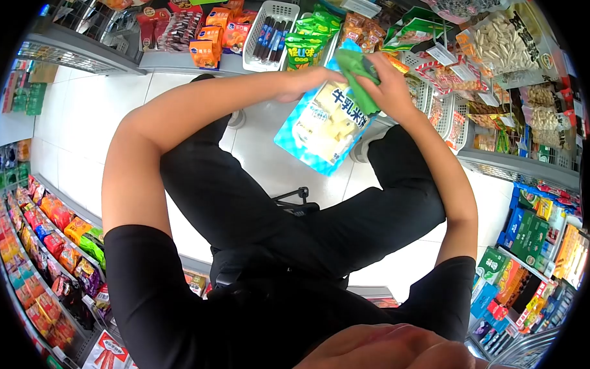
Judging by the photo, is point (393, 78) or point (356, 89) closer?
point (393, 78)

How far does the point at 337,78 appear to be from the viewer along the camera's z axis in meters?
0.316

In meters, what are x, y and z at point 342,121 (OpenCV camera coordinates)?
(0.091, -0.121, 0.364)

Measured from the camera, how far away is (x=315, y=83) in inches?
12.02

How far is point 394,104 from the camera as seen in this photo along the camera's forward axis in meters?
0.279

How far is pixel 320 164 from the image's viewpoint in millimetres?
378

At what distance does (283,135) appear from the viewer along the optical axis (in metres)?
0.359

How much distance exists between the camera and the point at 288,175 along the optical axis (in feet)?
2.721

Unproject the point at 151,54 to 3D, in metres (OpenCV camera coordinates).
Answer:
(-0.582, -0.534, 0.514)

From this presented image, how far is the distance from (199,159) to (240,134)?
0.520 meters

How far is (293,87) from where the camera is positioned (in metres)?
0.296

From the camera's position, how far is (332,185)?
845mm

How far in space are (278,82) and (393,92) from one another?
185mm

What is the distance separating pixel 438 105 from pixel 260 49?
0.730 m

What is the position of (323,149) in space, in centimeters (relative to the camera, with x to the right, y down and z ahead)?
(5.4, -6.7, 37.6)

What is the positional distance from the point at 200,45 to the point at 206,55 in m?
0.042

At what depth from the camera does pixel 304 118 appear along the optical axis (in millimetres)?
350

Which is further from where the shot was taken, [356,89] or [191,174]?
[356,89]

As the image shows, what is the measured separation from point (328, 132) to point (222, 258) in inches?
14.41

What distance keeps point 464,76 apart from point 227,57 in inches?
28.11
